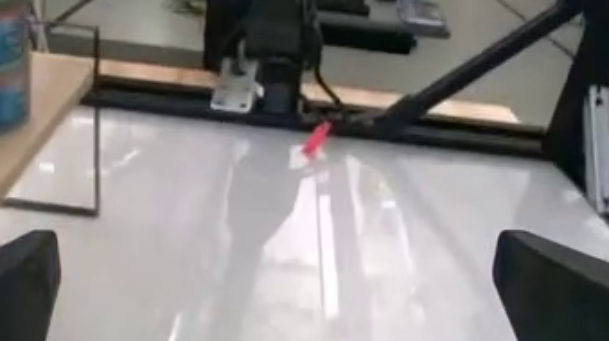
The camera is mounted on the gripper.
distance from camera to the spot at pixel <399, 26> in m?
1.054 m
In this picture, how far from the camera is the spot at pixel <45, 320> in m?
0.097 m
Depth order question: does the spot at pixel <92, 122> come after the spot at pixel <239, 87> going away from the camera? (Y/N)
N
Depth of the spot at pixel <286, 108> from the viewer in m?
0.741 m
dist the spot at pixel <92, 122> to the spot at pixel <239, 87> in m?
0.206 m
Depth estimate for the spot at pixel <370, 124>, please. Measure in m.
0.745 m
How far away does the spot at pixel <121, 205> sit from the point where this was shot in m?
0.543 m
